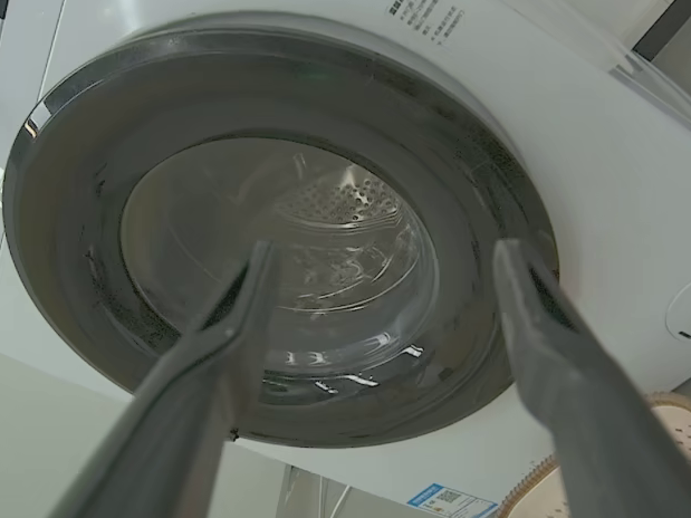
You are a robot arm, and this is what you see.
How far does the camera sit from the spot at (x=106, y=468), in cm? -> 7.0 cm
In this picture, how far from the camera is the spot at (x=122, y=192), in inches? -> 18.8 in
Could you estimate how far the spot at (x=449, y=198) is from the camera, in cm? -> 42.4 cm
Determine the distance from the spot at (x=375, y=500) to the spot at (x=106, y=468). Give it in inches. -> 48.4 in
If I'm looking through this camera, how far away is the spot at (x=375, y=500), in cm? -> 119.5 cm
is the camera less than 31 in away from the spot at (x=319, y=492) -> No
